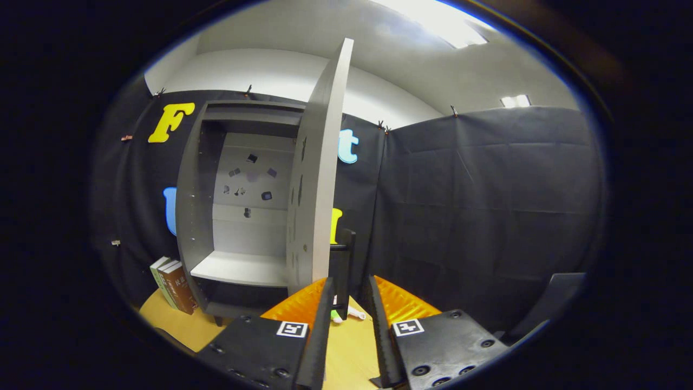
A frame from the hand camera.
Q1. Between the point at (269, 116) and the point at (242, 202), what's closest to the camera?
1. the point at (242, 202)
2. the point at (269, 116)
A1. 2.

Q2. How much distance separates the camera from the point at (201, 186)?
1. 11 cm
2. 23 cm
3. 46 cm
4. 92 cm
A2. 3.

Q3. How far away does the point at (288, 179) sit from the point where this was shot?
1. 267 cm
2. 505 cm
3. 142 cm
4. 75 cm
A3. 4.

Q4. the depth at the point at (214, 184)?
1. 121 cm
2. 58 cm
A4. 2.

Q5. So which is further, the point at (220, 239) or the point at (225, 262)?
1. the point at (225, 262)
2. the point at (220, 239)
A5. 2.

